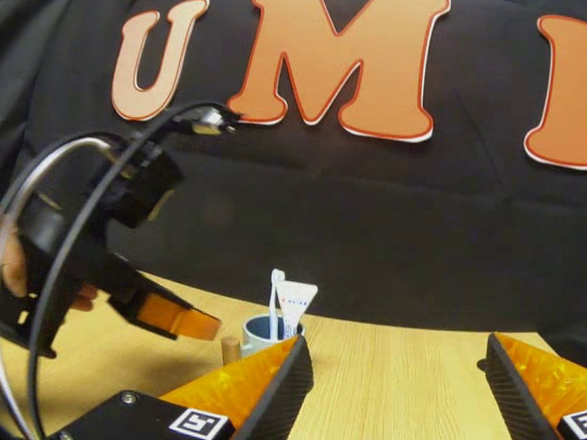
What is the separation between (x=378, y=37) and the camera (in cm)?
45.7

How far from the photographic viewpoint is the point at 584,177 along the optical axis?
39.4cm

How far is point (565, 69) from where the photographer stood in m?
0.36

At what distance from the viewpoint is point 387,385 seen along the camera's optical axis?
0.42 m

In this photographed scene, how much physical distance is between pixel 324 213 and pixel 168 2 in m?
0.67

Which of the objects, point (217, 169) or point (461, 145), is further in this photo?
point (217, 169)

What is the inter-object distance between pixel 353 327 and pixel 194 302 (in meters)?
0.32

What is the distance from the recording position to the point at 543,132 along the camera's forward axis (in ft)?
1.32

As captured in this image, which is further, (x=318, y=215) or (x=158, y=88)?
(x=158, y=88)

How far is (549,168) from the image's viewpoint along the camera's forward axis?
0.42 metres

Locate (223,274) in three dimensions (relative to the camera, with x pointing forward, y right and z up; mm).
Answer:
(690, -150, -126)

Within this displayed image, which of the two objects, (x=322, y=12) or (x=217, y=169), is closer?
(x=322, y=12)

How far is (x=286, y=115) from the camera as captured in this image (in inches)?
21.73

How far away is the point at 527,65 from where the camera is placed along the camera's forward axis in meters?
0.38

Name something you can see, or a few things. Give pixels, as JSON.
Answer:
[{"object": "tube", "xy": [295, 300]}, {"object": "cup", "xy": [260, 330]}]

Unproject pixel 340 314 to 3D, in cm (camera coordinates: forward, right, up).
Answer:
(63.0, 8.1, -20.7)

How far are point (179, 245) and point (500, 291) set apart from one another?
25.43 inches

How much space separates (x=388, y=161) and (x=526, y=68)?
28.7 cm
